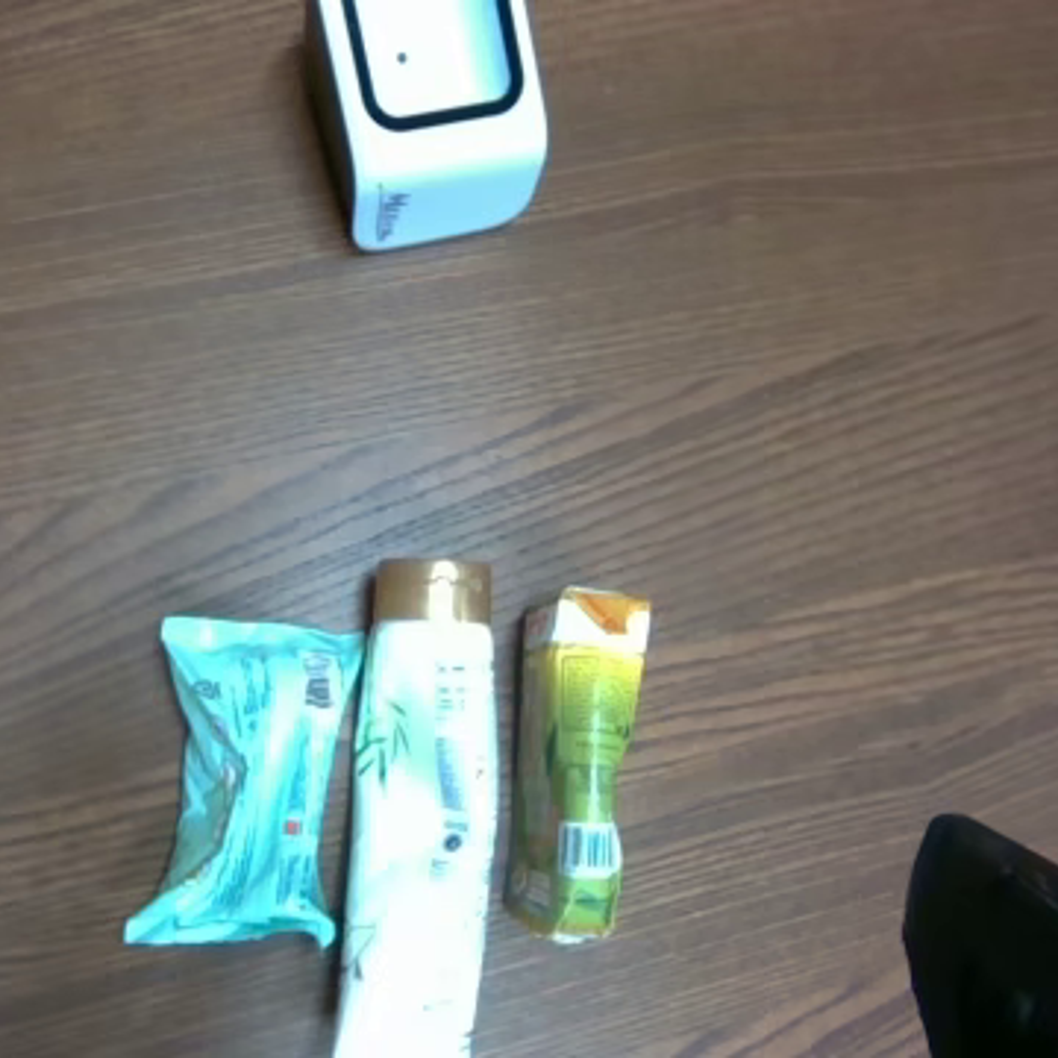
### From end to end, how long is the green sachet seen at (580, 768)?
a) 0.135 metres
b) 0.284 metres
a

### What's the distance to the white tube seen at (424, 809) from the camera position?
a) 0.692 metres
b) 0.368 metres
b

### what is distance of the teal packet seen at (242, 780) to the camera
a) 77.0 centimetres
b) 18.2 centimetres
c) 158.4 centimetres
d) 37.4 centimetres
d

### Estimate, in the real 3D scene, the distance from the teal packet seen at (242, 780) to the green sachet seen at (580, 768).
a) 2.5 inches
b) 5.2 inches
b

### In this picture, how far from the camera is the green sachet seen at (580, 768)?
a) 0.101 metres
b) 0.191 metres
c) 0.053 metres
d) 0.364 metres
d

